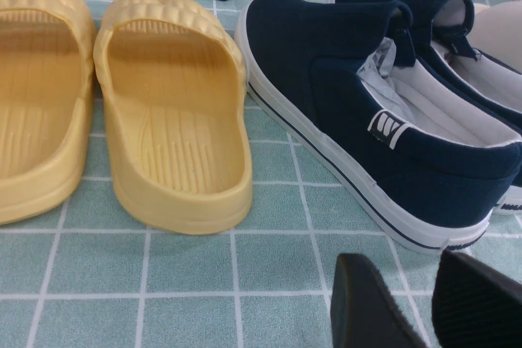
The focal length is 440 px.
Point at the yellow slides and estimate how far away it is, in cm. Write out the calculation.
Position in the image: (174, 120)
Opposite edges: (105, 121), (243, 111)
Size in the image = √((243 - 105)² + (121 - 111)²) = 138 px
Physical size ≈ 8.8 cm
Depth = focal length · physical size / size in the image = 440 · 8.8 / 138 = 28.1 cm
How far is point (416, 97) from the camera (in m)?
0.292
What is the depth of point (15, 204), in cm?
22.0
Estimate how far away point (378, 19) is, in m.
0.256
